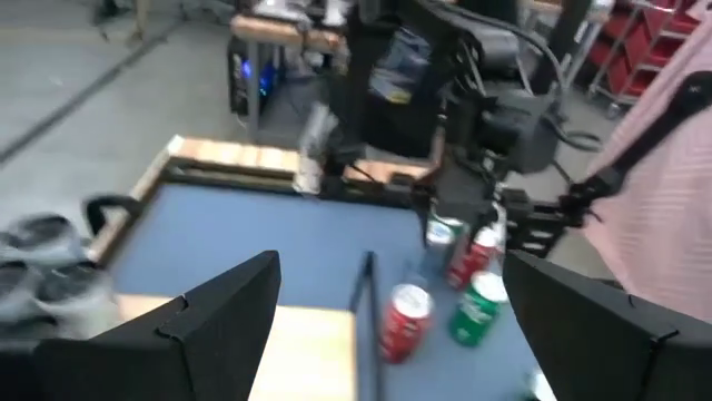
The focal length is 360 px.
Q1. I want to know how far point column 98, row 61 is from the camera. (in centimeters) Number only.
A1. 285

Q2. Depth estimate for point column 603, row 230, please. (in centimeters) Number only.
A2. 205

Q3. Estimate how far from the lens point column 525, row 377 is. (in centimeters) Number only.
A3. 58

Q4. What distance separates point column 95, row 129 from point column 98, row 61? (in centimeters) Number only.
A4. 110

